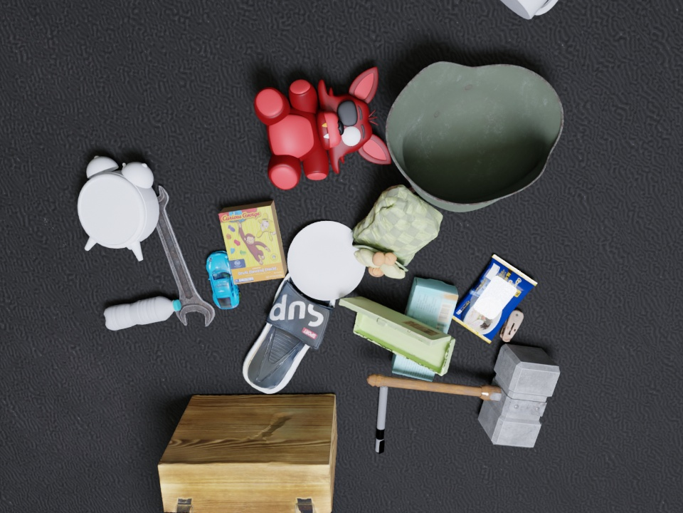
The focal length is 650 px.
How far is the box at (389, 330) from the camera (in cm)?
108.4
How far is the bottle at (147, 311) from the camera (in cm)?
116.0
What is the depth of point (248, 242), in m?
1.093
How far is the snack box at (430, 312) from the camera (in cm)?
114.0
